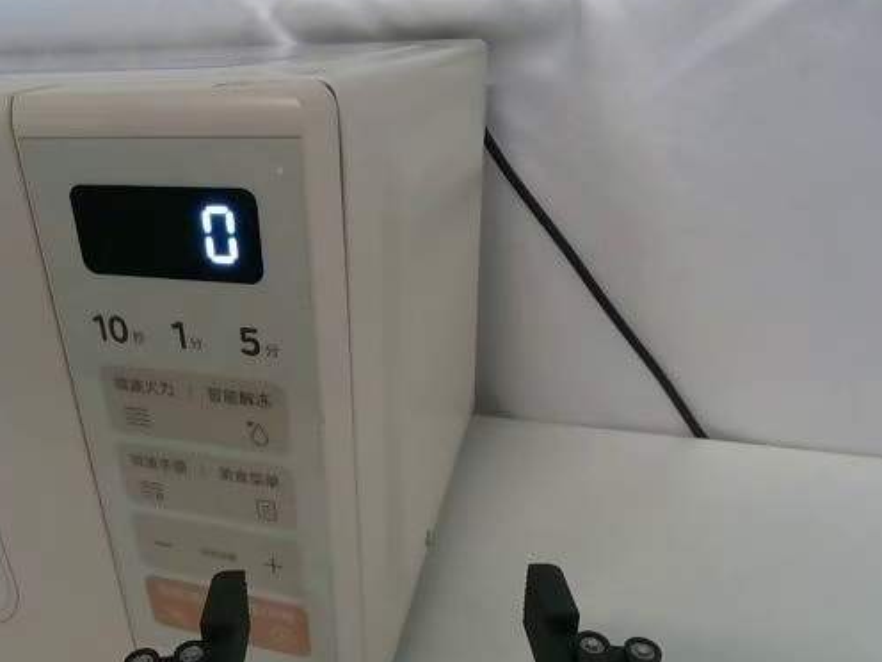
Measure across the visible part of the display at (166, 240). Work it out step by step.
True size ≈ 2.3 cm
Endpoints: (164, 277), (169, 186)
Size in pixels = sqrt((169 - 164)^2 + (277 - 186)^2) = 91 px
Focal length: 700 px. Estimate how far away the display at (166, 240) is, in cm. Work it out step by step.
Depth = focal length * true size / size in pixels = 700 * 2.3 / 91 = 17.7 cm
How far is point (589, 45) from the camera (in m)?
0.380
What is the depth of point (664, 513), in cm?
40.2
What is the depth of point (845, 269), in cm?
39.2
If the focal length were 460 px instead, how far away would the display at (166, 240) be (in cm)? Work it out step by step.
Depth = focal length * true size / size in pixels = 460 * 2.3 / 91 = 11.6 cm
